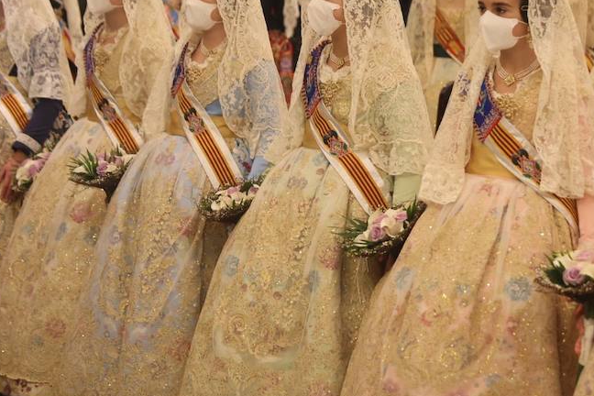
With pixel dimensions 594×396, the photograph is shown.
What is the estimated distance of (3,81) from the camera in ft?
19.7

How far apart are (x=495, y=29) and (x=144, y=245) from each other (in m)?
1.50

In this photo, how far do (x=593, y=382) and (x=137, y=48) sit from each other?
2427mm

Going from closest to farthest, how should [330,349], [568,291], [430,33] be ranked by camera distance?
1. [568,291]
2. [330,349]
3. [430,33]

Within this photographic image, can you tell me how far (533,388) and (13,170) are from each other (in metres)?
2.67

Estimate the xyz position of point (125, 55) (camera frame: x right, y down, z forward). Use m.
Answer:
(-0.61, -0.51, 5.25)

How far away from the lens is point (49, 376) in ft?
17.0

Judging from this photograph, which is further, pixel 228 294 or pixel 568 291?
pixel 228 294

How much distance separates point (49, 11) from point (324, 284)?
7.01 ft

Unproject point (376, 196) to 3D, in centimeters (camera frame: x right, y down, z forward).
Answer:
(23, 0, 429)

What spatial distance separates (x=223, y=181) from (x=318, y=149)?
0.43 m

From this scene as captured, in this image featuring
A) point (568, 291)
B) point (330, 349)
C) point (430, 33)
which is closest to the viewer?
point (568, 291)

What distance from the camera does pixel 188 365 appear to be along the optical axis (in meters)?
4.45

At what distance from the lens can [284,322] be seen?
14.0 feet

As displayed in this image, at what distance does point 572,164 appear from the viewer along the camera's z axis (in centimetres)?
381

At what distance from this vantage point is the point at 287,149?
4.56m

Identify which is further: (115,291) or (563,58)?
(115,291)

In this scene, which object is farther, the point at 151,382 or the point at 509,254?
the point at 151,382

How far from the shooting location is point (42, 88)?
18.8ft

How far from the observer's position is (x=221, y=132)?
4.86 m

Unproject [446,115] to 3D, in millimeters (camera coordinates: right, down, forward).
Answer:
(420, -233, 4078)

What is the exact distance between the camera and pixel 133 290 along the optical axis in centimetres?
480

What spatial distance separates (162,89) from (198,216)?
0.51m
